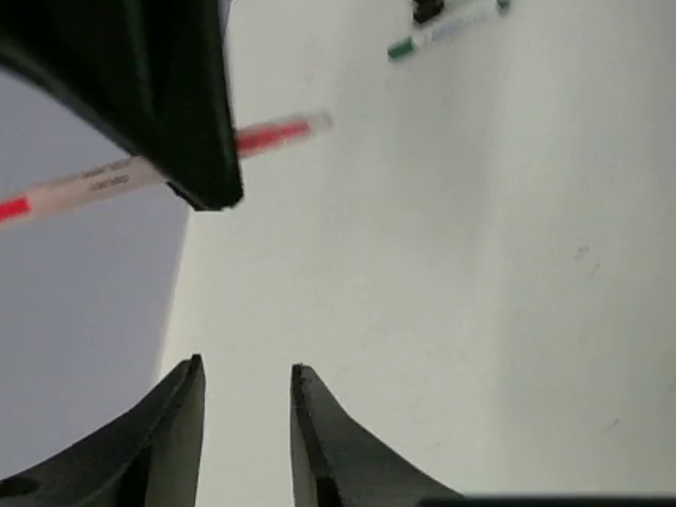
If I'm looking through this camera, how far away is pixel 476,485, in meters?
0.422 meters
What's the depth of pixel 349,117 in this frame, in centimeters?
63.1 centimeters
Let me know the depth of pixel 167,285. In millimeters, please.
780 millimeters
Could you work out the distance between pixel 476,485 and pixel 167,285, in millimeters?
491 millimeters
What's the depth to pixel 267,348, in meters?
0.617 meters
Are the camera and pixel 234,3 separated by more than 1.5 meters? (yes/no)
no
